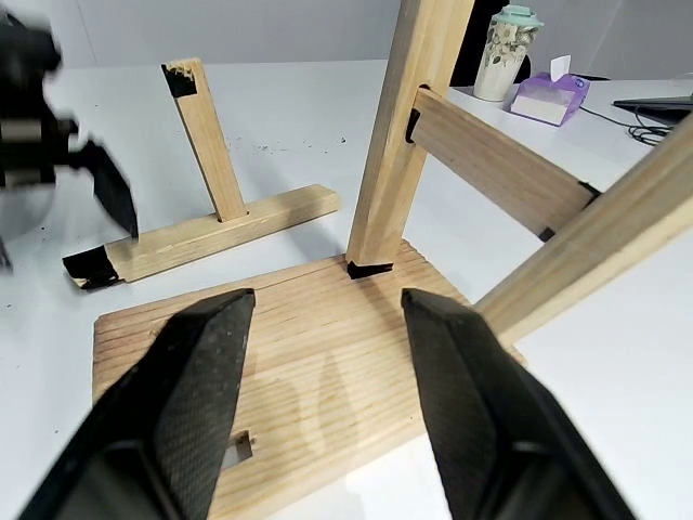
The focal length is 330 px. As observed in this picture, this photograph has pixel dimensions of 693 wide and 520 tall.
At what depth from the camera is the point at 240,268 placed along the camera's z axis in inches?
10.57

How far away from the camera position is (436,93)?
0.571ft

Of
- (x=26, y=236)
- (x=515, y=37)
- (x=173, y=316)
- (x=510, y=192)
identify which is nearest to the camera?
(x=173, y=316)

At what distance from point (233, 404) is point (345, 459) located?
0.087m

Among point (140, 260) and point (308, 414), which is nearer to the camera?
point (308, 414)

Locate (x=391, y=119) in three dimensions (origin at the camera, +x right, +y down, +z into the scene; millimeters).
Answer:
(27, -86, 178)

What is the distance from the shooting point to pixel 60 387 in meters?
0.188

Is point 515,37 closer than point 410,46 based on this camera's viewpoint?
No

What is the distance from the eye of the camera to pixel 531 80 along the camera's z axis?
588 millimetres

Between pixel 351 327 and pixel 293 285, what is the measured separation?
0.170 feet

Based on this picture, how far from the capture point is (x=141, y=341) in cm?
18.5

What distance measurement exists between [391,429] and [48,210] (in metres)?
0.358

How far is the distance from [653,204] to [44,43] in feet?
0.906

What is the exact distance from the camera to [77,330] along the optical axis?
21.6cm

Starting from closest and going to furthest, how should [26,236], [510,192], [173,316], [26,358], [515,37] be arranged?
[173,316] → [510,192] → [26,358] → [26,236] → [515,37]

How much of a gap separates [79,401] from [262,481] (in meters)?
0.121

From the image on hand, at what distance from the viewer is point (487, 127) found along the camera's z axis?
0.148 metres

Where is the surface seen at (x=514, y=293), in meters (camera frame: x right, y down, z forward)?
(0.073, 0.006, 0.138)

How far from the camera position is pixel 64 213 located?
303 millimetres

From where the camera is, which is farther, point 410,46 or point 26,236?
point 26,236

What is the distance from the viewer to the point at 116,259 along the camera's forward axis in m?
0.239

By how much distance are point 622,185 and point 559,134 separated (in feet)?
1.839

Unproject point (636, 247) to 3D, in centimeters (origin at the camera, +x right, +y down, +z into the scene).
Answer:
(9.3, -1.0, 10.4)
